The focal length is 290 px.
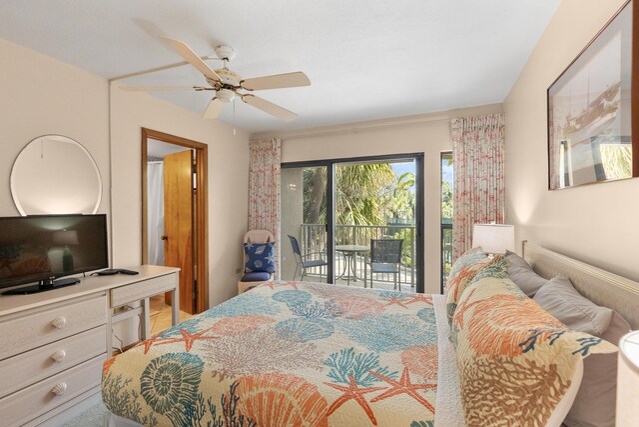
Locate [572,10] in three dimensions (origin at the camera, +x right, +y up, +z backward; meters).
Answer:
(1.44, 1.15, -1.63)

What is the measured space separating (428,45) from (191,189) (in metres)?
3.30

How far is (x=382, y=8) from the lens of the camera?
5.85ft

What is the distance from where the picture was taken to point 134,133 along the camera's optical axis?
305 cm

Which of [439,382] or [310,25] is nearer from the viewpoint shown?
[439,382]

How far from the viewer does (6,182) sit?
2.16 m

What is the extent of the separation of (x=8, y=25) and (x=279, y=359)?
9.21 ft

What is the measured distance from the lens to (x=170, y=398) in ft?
4.11

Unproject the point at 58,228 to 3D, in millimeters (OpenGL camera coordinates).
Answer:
(-2013, -115, -2209)

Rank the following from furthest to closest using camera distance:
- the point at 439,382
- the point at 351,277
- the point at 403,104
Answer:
the point at 351,277, the point at 403,104, the point at 439,382

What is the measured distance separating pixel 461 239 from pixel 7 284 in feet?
13.6

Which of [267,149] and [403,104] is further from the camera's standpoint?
[267,149]

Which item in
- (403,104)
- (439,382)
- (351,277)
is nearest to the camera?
(439,382)

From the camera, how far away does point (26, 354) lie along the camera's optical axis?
5.82 feet

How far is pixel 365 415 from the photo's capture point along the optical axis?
103 cm

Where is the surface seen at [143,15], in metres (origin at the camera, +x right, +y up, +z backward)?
(-1.13, 1.27, -1.83)

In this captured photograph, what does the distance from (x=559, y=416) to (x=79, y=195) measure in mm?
3435

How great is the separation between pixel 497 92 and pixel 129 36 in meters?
3.44

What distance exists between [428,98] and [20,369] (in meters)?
4.07

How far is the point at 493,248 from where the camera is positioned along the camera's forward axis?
8.20 feet

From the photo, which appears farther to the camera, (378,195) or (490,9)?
(378,195)

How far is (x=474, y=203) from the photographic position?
3.47 meters

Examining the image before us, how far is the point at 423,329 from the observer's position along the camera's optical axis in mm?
1722
